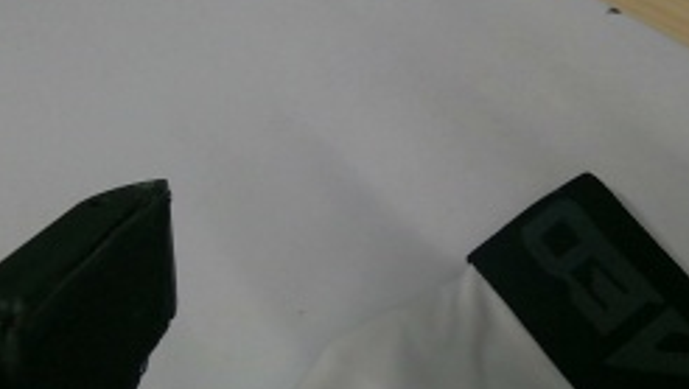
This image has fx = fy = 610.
Q1. Checking: how far is the surface at column 653, row 236 from my camera right now? (Unit: mm) Roughly is fine. Leave out the unit.
A1. 144

Q2. depth from camera for the surface at column 329, row 337
(Unit: mm) Roughly is fine. Leave out the unit.
A2. 152

Q3. Which one is more in the foreground, the surface at column 569, row 222 or the surface at column 40, row 225?
A3. surface at column 569, row 222

Q4. How far apart are the surface at column 191, row 228 and the surface at column 561, row 127 in real space, point to point? (Unit: mm) Roughly is fine. Leave out the unit.
A4. 107

Q5. Let me know the depth of the surface at column 191, row 228. (Unit: mm) Roughly is fine. Leave out the unit.
A5. 176

Q6. What is the depth value of the surface at column 497, row 110? (Unit: mm) Roughly is fine. Leave out the unit.
A6. 171

Q7. Find the distance between the surface at column 569, row 222 and the surface at column 329, row 337. (Unit: mm) Roughly is fine. Leave out the unit.
A7. 64

